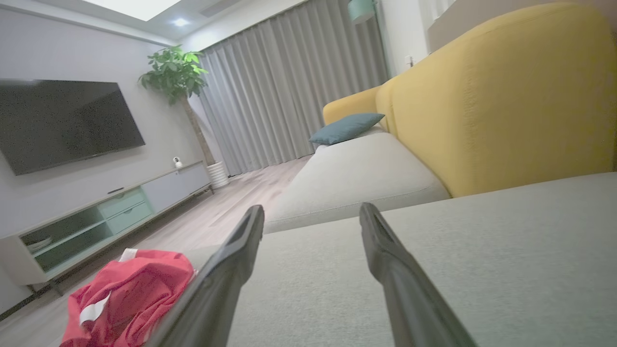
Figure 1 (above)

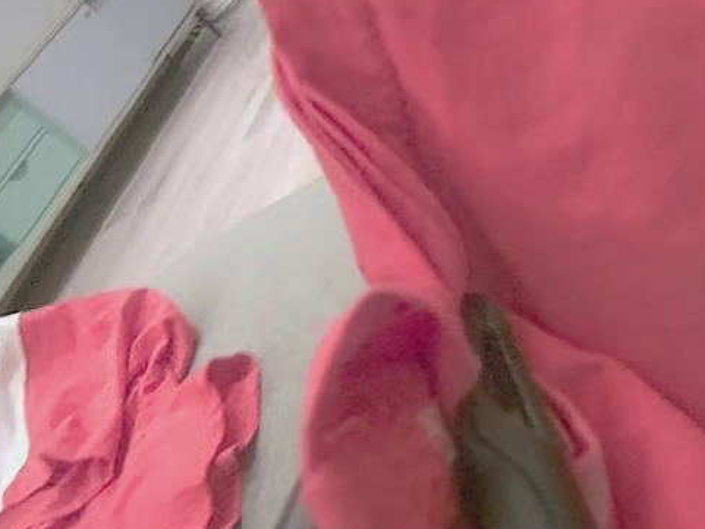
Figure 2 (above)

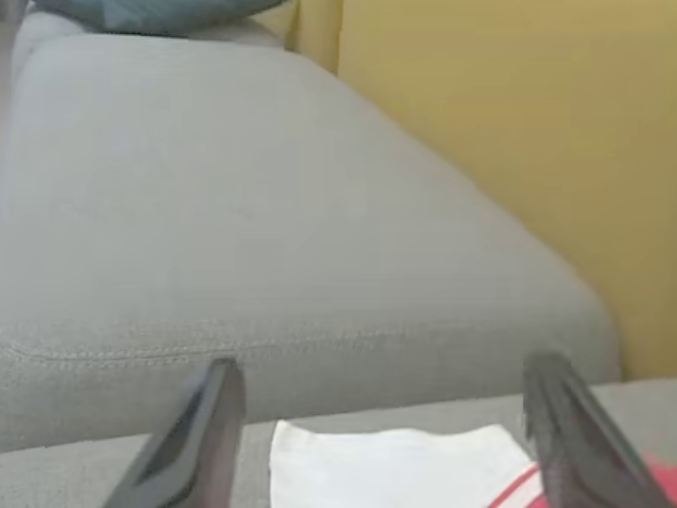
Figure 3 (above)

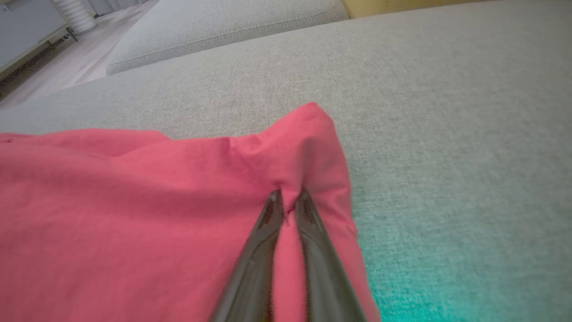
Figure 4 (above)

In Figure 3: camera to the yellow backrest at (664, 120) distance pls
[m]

Close to 0.67 metres.

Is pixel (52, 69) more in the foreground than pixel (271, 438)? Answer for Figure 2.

Nope

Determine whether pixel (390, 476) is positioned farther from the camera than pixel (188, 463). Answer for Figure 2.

Nope

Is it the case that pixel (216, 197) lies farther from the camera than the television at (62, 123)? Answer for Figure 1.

Yep

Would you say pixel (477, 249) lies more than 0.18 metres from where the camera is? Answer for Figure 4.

Nope

